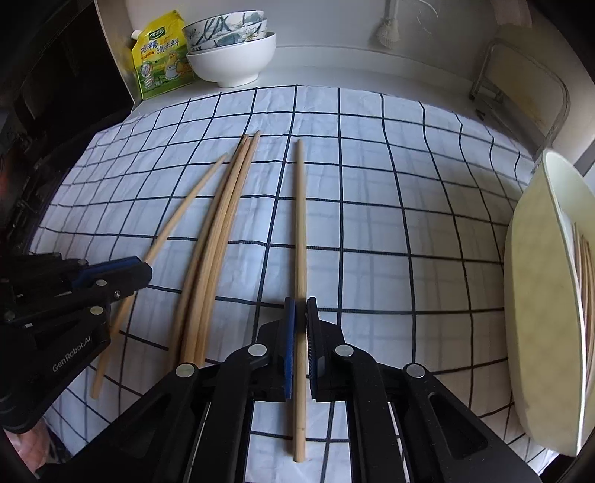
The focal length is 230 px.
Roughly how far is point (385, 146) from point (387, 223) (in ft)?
0.297

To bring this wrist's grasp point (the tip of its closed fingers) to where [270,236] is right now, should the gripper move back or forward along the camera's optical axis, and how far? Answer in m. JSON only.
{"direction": "forward", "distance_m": 0.022}

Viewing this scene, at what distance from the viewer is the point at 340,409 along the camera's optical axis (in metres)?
0.103

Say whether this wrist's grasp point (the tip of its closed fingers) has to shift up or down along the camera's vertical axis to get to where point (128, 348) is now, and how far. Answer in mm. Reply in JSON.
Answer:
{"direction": "down", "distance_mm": 30}

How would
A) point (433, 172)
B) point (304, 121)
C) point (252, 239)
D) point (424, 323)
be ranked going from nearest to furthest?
point (424, 323)
point (252, 239)
point (433, 172)
point (304, 121)

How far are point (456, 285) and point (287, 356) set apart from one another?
0.416 ft

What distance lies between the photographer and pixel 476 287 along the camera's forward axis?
0.419 feet

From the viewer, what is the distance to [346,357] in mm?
71

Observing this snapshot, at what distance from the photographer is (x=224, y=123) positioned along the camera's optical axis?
21.2 cm

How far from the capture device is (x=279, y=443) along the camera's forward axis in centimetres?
9.5

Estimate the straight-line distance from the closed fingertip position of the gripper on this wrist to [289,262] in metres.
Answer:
0.034

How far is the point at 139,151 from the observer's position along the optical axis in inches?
8.32

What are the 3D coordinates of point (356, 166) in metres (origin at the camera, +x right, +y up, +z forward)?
(0.048, 0.073, 0.177)

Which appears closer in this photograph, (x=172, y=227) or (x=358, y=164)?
(x=172, y=227)

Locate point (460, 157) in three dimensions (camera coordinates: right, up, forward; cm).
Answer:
(17.6, 10.4, 18.6)

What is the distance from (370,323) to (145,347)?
0.146 meters

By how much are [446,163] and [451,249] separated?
4.02 inches

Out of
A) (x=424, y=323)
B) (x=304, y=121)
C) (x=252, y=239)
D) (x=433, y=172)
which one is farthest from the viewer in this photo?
(x=304, y=121)

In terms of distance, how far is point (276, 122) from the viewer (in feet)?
0.680

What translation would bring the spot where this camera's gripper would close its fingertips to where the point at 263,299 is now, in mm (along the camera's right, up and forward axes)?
(-22, 9, 4)

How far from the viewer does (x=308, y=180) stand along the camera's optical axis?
0.562ft

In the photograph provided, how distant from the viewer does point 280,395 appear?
6.3 centimetres

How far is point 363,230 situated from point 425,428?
0.128 m

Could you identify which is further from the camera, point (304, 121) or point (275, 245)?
point (304, 121)

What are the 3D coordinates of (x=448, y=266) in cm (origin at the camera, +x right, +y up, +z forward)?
(10.6, -0.9, 13.6)

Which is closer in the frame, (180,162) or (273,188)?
(273,188)

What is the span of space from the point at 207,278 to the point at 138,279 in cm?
4.8
